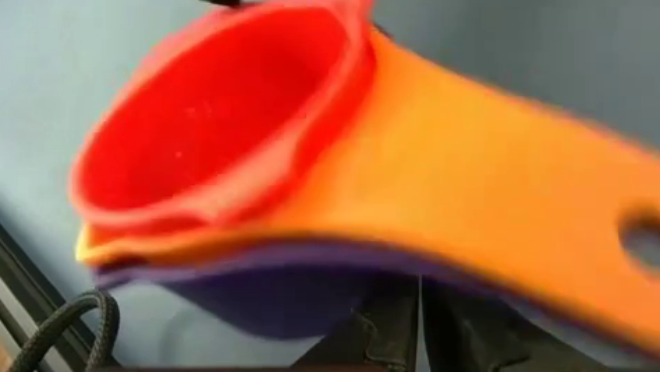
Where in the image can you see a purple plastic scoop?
[277, 290]

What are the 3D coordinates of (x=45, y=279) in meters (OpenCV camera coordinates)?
(-0.125, 0.041, 0.210)

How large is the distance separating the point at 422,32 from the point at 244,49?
0.210 ft

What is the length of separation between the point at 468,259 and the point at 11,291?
20.3cm

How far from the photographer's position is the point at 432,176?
83mm

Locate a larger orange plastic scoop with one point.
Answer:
[513,205]

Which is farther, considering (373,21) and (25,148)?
(25,148)

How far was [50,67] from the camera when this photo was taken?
0.24m

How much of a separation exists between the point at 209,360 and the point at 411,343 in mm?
119

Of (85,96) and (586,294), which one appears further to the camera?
(85,96)

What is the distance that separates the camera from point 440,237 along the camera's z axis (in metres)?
0.08

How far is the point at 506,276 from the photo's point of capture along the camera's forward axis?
76mm

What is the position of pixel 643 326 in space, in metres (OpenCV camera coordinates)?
(0.055, 0.025, 0.072)

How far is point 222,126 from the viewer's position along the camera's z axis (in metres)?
0.13

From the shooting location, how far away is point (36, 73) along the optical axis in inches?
9.78

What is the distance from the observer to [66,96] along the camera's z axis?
9.19 inches

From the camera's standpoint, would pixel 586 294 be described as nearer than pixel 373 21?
Yes

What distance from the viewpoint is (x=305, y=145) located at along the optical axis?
90mm

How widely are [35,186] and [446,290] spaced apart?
0.721 ft
